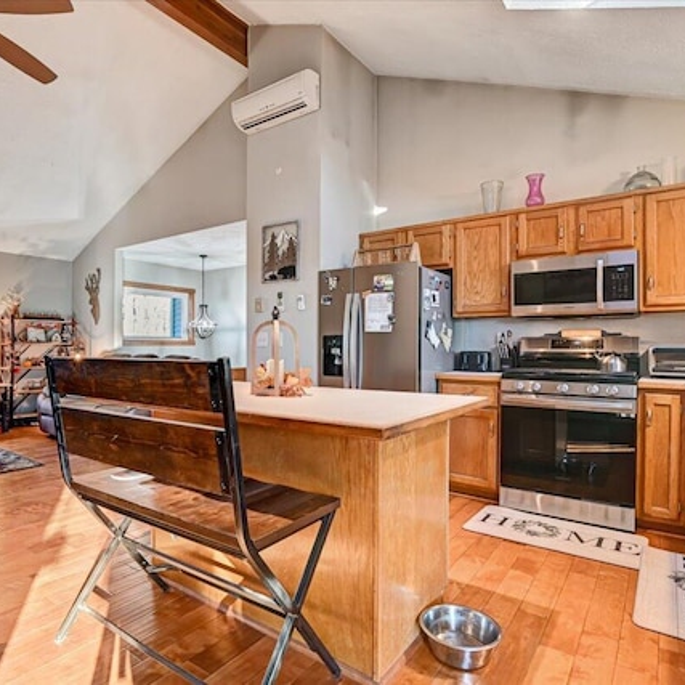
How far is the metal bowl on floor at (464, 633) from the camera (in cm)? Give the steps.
Endpoints: (419, 629), (501, 629)
Actual size ≈ 29.2 cm
Size in the image = 501 - 419 = 82 px
Focal length ≈ 490 px
Depth = focal length · actual size / size in the image = 490 · 29.2 / 82 = 174.5 cm
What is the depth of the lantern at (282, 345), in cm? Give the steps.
Endpoints: (276, 305), (276, 396)
Actual size ≈ 35.1 cm
Size in the image = 396 - 305 = 91 px
Depth = focal length · actual size / size in the image = 490 · 35.1 / 91 = 189.0 cm
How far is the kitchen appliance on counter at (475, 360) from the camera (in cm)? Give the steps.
Endpoints: (453, 361), (491, 361)
Actual size ≈ 29.5 cm
Size in the image = 491 - 453 = 38 px
Depth = focal length · actual size / size in the image = 490 · 29.5 / 38 = 380.4 cm
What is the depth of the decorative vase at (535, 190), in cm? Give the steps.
Endpoints: (534, 172), (535, 206)
Actual size ≈ 24.6 cm
Size in the image = √((535 - 534)² + (206 - 172)²) = 34 px
Depth = focal length · actual size / size in the image = 490 · 24.6 / 34 = 354.5 cm
